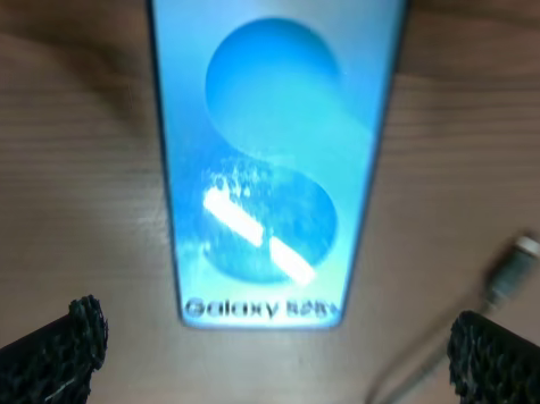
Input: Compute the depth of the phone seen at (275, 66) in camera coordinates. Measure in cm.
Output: 11.1 cm
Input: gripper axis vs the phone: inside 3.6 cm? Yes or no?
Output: no
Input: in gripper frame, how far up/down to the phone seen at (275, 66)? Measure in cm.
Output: 6.1 cm up
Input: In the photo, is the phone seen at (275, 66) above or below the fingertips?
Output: above
